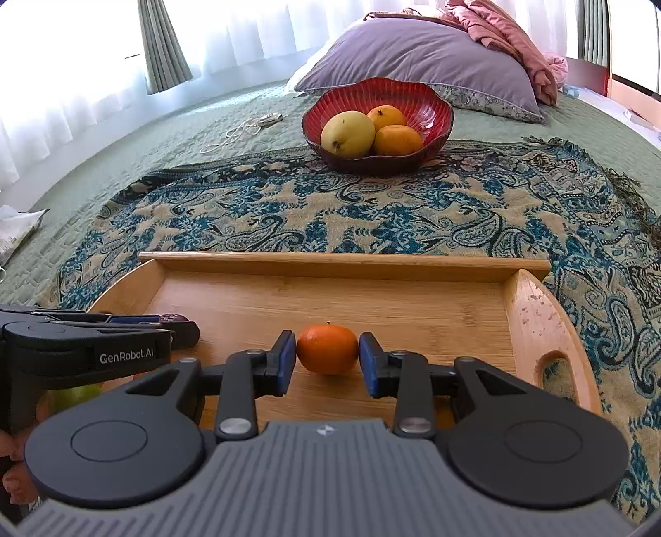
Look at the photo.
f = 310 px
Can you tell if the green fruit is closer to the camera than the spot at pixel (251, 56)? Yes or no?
yes
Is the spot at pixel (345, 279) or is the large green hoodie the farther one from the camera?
no large green hoodie visible
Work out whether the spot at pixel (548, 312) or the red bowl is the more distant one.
the red bowl
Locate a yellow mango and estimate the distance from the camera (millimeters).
(347, 133), 366 mm
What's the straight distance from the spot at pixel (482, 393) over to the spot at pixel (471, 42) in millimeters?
879 mm
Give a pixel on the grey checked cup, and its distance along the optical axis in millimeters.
not visible
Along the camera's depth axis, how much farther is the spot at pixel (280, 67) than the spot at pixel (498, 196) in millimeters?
1011 mm
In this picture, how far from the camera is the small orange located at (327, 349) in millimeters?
136 mm
